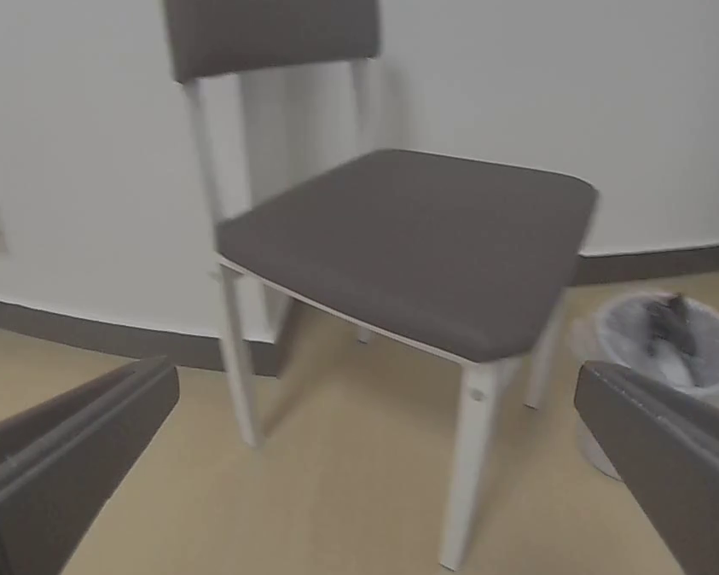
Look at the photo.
The surface at [650, 55] — depth (cm)?
=> Around 73.9 centimeters.
The surface at [318, 414] — depth (cm)?
=> Around 82.6 centimeters.
The surface at [347, 144] — depth (cm)?
=> Around 90.9 centimeters.
The surface at [597, 31] — depth (cm)?
=> Around 72.2 centimeters.
The surface at [316, 60] — depth (cm)?
=> Around 54.9 centimeters.
The surface at [1, 6] — depth (cm)?
=> Around 52.7 centimeters.
